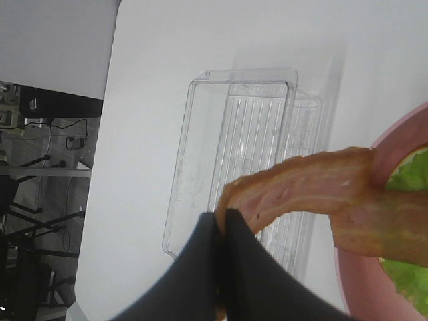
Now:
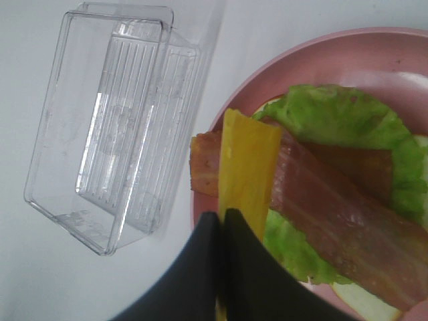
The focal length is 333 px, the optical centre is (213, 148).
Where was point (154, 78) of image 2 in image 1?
[283, 135]
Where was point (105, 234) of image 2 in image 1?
hidden
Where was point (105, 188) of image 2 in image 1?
hidden
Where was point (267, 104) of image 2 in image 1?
[416, 155]
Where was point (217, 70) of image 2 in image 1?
[343, 118]
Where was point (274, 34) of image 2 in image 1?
[407, 77]
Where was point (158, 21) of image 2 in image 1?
[283, 81]
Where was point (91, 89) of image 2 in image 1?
[212, 145]
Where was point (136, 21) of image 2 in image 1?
[259, 83]
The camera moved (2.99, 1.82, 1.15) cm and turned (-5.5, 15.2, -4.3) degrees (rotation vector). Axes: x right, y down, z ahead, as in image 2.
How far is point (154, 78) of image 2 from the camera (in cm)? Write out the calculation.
Same point in image 1: (283, 135)
Lens distortion: small
Without the rotation = (283, 135) rotated by (5.5, -15.2, 4.3) degrees = (196, 105)
Disparity in x = 196 - 154 = 42 px
Pixels from centre = 196 - 213 = -17 px
Depth = (focal length * move right - pixels from centre * move ahead) / disparity = (333 * 2.99 - (-17) * 1.15) / 42 = (995.67 - (-19.55)) / 42 = 1015.22 / 42 = 24.2 cm
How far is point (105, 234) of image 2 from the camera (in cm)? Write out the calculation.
Same point in image 1: hidden, so can't triangulate
Depth by eye ~ 29.1 cm
